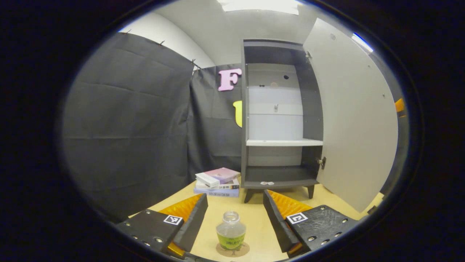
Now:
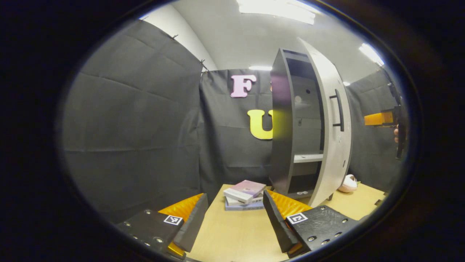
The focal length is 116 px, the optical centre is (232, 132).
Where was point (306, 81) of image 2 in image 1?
[284, 67]
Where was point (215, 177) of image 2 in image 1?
[203, 165]
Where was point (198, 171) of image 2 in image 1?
[188, 160]
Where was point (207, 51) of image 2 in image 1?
[202, 49]
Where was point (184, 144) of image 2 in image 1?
[173, 135]
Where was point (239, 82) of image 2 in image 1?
[226, 76]
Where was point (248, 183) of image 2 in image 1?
[223, 170]
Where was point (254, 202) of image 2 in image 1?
[221, 188]
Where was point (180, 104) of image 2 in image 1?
[170, 101]
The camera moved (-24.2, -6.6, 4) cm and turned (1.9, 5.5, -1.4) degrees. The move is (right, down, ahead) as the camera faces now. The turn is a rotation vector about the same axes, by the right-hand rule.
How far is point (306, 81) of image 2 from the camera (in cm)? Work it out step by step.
Match in image 1: (284, 67)
Lens distortion: too large to triangulate
Estimated depth ~ 70.0 cm
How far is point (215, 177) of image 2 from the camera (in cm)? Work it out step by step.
Match in image 1: (203, 165)
Lens distortion: too large to triangulate
Estimated depth ~ 101.0 cm
